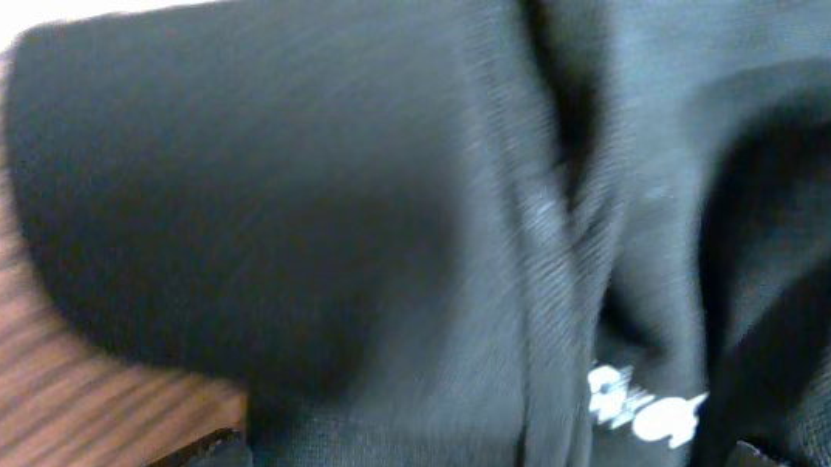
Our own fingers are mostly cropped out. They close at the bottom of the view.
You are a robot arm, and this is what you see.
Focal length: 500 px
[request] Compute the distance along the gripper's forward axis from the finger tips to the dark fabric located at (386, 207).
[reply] 0.015 m
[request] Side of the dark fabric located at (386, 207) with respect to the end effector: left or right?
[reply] left
